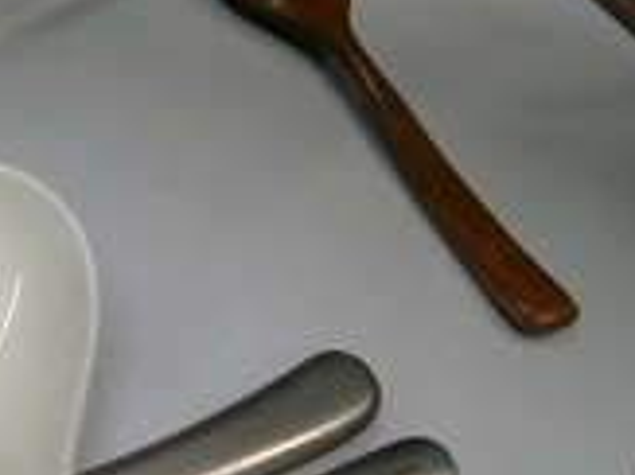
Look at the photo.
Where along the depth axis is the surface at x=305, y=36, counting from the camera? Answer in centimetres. 26.6 centimetres
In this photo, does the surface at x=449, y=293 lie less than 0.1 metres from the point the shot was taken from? no
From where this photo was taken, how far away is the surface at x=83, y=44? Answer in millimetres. 239 millimetres
